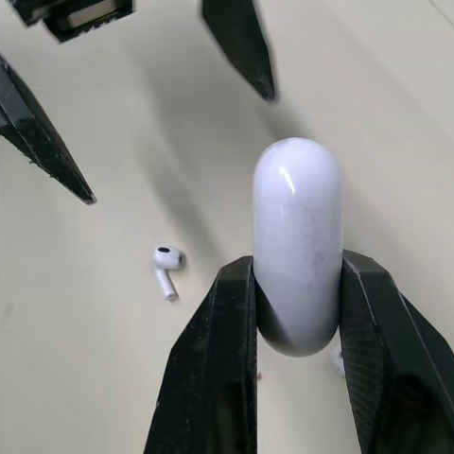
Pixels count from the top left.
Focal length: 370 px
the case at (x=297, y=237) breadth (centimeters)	2
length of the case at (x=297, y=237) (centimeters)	5
